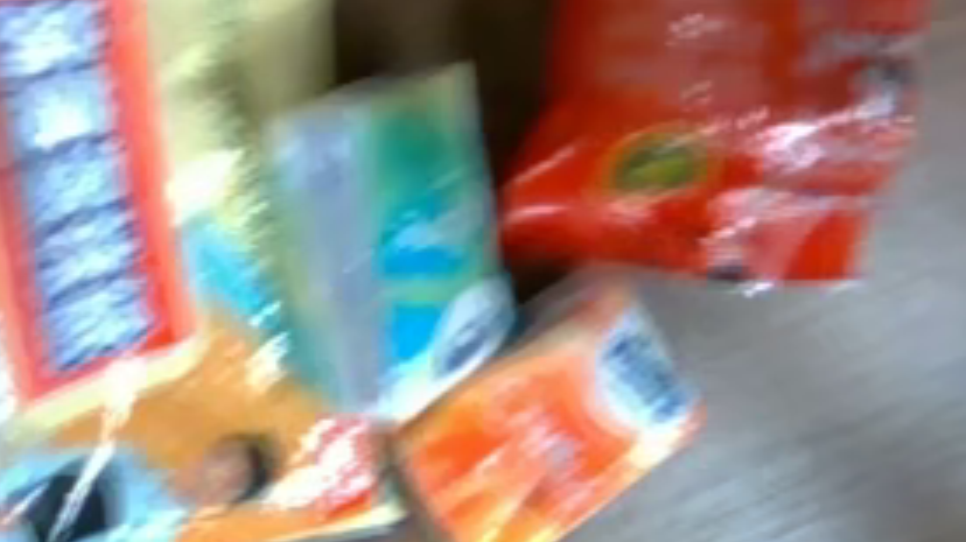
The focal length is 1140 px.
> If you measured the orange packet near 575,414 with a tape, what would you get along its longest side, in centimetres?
I'd put the orange packet near 575,414 at 7.4 centimetres.
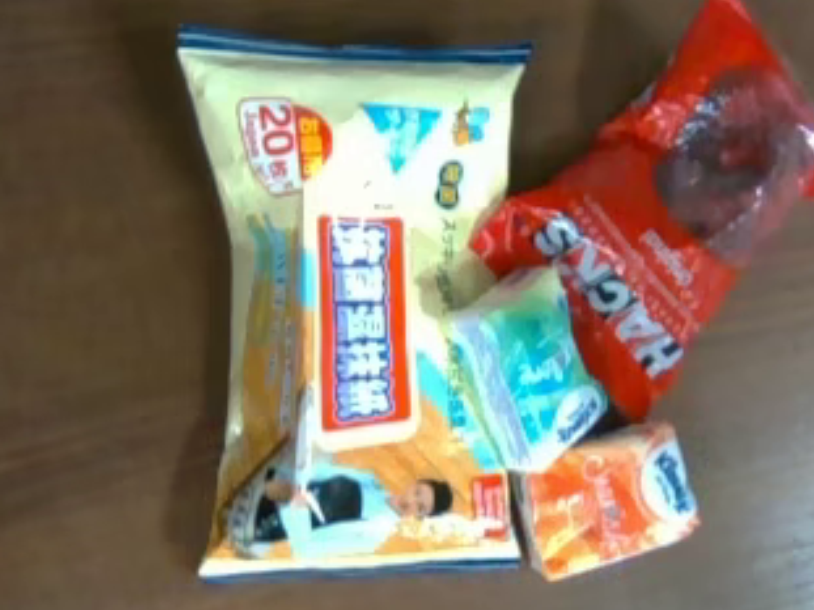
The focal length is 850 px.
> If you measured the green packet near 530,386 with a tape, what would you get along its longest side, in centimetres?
I'd put the green packet near 530,386 at 7.3 centimetres.
